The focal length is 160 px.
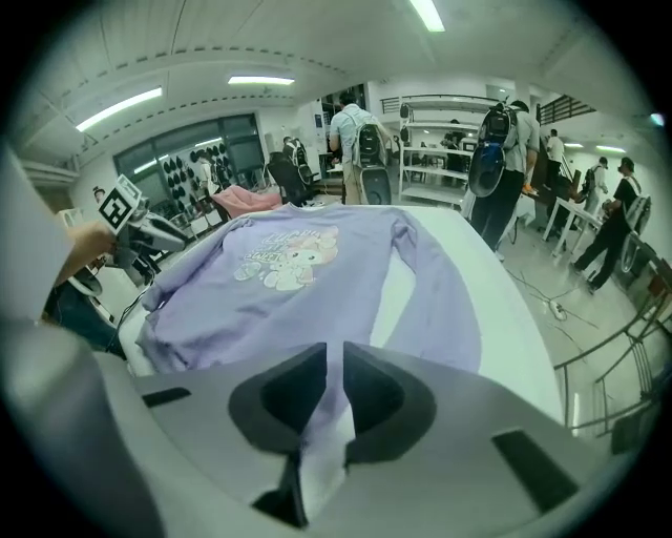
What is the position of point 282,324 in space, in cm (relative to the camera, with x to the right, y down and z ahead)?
(-6.1, 6.7, 17.3)

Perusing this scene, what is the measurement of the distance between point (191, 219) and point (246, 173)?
1817 millimetres

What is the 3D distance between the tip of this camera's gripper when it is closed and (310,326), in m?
0.068

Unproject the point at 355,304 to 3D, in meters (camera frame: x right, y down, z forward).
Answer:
(0.025, 0.045, 0.186)

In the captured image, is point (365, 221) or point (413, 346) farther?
point (365, 221)

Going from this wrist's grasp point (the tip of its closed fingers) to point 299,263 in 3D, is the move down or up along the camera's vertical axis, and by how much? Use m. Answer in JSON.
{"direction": "up", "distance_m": 0.059}

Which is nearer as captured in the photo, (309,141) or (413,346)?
(413,346)

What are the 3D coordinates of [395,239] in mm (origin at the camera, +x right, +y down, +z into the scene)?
(108, -49, 271)

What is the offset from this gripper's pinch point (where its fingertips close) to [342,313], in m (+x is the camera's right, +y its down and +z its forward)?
(0.016, 0.001, 0.072)

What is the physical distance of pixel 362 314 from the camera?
17.3cm

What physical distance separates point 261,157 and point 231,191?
9.427ft

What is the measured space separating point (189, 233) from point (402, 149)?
181.73 inches

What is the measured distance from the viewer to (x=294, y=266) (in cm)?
25.9

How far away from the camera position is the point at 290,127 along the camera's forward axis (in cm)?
355.2

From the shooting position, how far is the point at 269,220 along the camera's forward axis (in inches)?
17.54

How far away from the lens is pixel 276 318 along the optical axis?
179mm

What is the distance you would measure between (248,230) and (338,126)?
137.8 centimetres

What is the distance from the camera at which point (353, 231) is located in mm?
319

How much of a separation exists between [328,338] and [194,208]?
4476 mm

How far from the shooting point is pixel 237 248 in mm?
336

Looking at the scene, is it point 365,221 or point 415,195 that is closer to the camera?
point 365,221

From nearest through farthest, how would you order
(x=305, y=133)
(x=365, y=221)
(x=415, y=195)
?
1. (x=365, y=221)
2. (x=415, y=195)
3. (x=305, y=133)

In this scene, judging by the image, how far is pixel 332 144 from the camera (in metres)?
1.314

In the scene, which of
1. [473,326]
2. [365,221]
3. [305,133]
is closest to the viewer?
[473,326]

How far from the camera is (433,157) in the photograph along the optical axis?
9.437ft

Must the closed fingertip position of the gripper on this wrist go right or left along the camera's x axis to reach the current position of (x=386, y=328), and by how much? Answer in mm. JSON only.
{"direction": "right", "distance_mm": 62}

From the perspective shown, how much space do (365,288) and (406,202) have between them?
318.6cm
